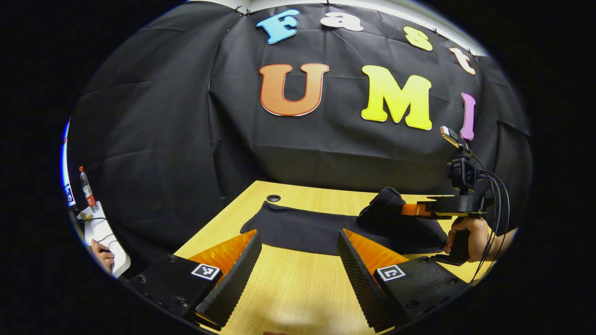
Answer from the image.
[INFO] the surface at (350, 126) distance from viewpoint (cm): 56.4
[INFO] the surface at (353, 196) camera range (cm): 59.0
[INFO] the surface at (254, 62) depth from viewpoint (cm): 56.7
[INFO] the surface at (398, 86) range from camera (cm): 47.4
